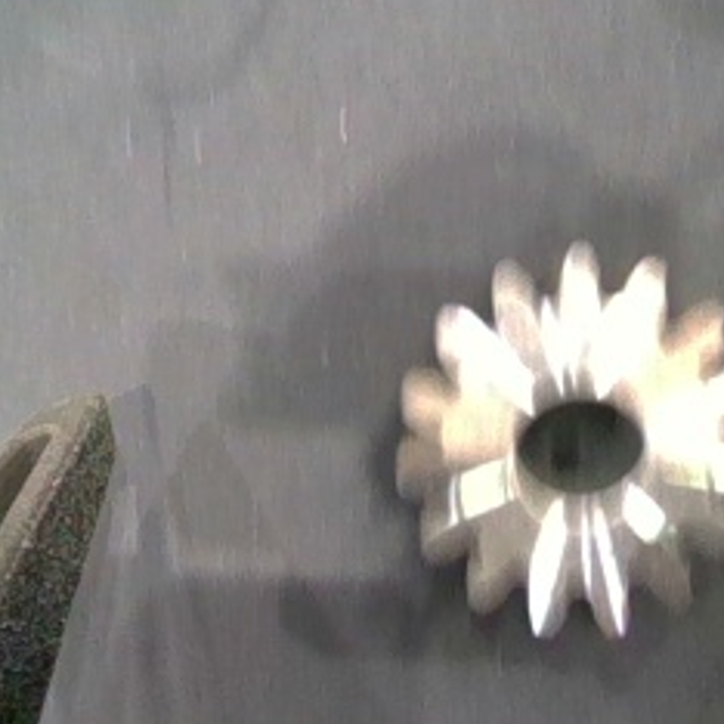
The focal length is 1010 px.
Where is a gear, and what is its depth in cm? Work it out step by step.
Location: (583, 450)
Edge pixels: (578, 242), (578, 598)
Size in the image = 598 − 242 = 356 px
Real size ≈ 4.1 cm
Distance from the camera = focal length × real size / size in the image = 1010 × 4.1 / 356 = 11.6 cm
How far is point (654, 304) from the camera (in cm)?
11.1
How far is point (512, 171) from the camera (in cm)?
13.3
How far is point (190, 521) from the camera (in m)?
0.146
